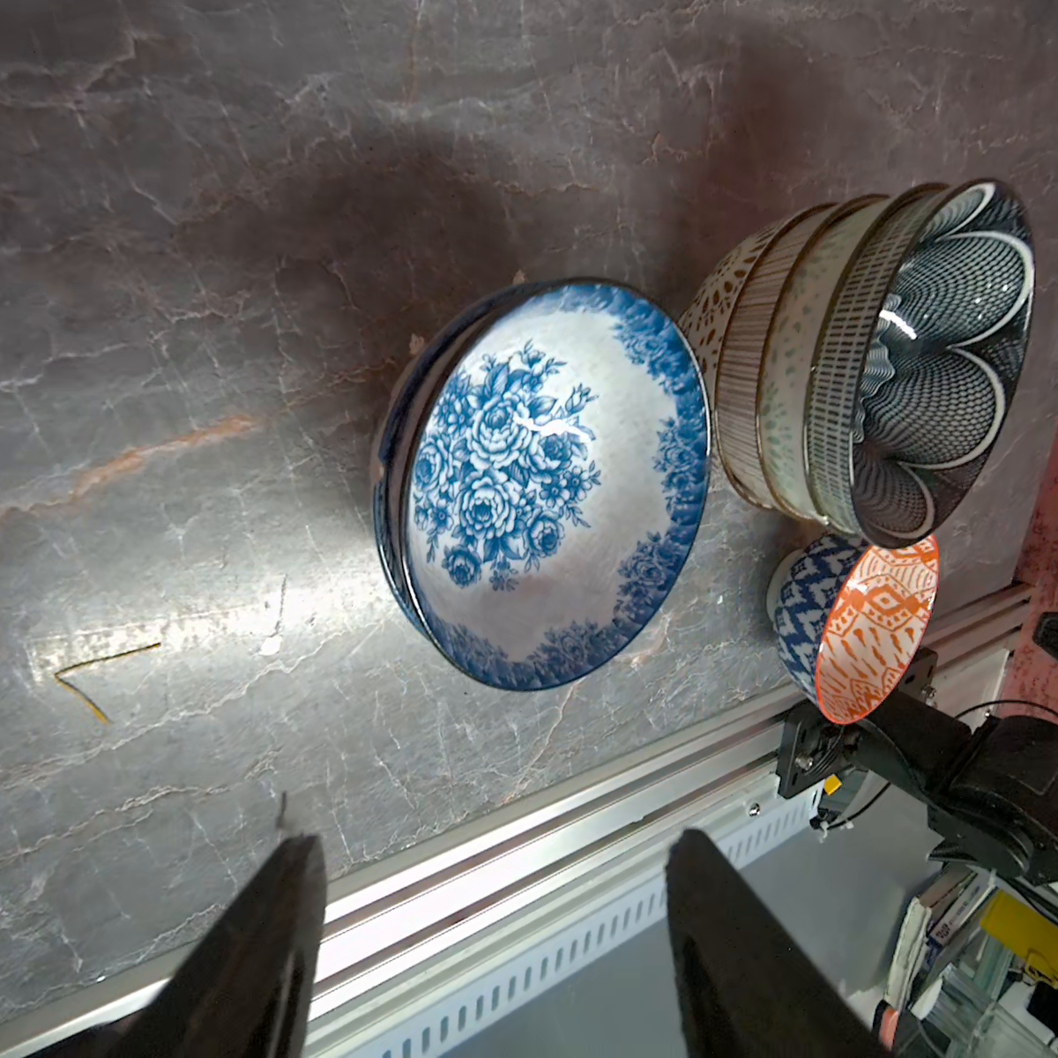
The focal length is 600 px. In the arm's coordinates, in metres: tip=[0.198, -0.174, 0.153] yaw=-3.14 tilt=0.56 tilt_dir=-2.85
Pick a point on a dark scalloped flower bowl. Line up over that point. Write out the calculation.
Dark scalloped flower bowl: at (936, 368)
Spot straight below the gripper: (286, 562)
Error right in the image ≈ 0.247 m
Error up in the image ≈ 0.059 m
Image right, in the arm's axes = (cos(yaw), sin(yaw)) = (cos(-3.14), sin(-3.14)) = (-1.000, -0.002)
Image up, in the arm's axes = (-sin(yaw), cos(yaw)) = (0.002, -1.000)
Move = error right × image right + error up × image up = 0.247 × (-1.000, -0.002) + 0.059 × (0.002, -1.000) = (-0.247, -0.059) m
Goal = tip + move = (0.198, -0.174) + (-0.247, -0.059) = (-0.049, -0.233) m
Distance to move = √((-0.247)² + (-0.059)²) = 0.254 m
Lined up to begin with (within 0.02 m)? 0.254 ≥ 0.02, so no
